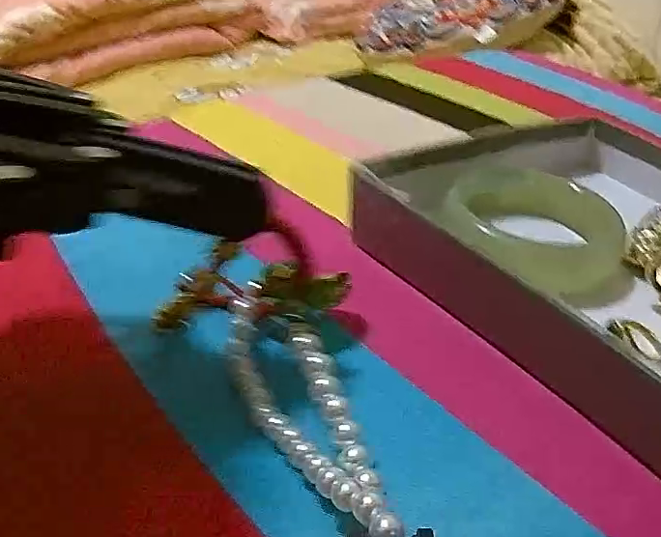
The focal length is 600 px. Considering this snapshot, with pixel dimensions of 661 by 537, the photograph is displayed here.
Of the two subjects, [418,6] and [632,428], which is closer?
[632,428]

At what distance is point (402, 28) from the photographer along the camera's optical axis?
3.156 feet

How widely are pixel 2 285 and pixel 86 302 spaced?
52 mm

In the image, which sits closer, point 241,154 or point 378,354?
point 378,354

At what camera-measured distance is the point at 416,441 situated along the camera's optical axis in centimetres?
15.8

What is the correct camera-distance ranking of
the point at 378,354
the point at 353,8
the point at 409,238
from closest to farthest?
1. the point at 378,354
2. the point at 409,238
3. the point at 353,8

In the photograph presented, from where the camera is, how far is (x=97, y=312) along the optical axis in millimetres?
214

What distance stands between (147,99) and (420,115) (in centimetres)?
74.0

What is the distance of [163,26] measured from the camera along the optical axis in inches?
47.65

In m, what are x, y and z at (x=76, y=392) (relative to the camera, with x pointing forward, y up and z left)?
(0.179, -0.037, 0.083)

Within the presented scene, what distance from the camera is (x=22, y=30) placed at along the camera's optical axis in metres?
1.013

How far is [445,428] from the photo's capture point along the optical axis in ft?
0.533

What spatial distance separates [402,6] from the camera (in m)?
1.042

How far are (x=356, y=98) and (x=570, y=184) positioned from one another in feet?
0.679

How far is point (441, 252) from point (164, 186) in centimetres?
9.5

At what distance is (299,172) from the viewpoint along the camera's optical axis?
0.308 metres

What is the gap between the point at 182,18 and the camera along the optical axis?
1226 mm

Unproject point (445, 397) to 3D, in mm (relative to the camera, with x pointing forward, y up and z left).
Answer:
(173, -38, -34)

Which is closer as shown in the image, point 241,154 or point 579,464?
point 579,464

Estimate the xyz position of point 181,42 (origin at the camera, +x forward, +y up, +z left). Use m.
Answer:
(1.225, 0.509, 0.329)

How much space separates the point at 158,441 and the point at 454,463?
0.084 metres

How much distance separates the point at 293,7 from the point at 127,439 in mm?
1371

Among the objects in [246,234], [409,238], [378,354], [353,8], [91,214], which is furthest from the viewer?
[353,8]
